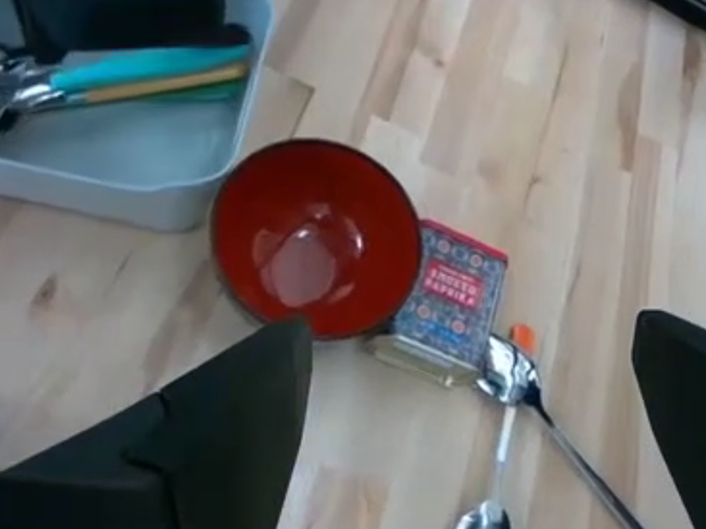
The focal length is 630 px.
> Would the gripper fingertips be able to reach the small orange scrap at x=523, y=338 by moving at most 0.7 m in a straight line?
Yes.
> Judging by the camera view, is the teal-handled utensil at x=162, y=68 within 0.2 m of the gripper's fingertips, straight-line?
No.
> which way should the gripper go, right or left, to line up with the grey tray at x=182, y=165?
left
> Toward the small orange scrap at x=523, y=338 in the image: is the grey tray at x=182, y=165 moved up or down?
down
